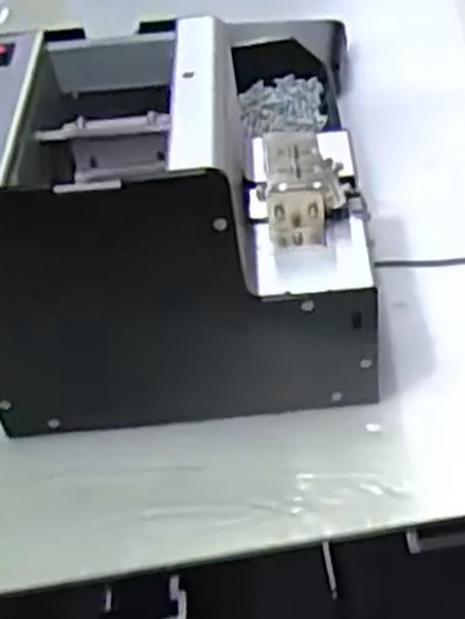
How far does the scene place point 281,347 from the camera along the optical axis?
1.328 ft

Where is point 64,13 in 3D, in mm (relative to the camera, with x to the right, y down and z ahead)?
(-151, -267, 875)

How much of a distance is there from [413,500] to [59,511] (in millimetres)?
159

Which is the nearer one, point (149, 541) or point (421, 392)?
point (149, 541)

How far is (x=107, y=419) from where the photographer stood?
0.433 m

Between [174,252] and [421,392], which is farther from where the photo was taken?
[421,392]

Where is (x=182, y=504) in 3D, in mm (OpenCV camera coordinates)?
(-23, 88, 403)

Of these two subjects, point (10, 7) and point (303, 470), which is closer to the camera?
point (303, 470)

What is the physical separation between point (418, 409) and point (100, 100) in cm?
21.4

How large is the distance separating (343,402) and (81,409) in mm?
123

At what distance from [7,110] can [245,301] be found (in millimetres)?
163

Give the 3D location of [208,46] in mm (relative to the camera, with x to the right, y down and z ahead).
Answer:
(-11, -122, 442)

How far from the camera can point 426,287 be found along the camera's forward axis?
0.485 meters

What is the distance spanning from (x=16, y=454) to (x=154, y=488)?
72 millimetres

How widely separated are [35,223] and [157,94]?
125 mm

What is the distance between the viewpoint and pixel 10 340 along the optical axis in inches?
15.62

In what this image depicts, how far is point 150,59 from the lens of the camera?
1.450 ft

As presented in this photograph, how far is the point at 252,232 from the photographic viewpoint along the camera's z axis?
1.377 feet

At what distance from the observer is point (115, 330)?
39.5 cm

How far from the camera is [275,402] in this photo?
0.429 metres

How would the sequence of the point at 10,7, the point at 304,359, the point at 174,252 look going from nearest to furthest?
the point at 174,252 → the point at 304,359 → the point at 10,7

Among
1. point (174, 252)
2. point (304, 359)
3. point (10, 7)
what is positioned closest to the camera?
point (174, 252)

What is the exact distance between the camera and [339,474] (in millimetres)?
400
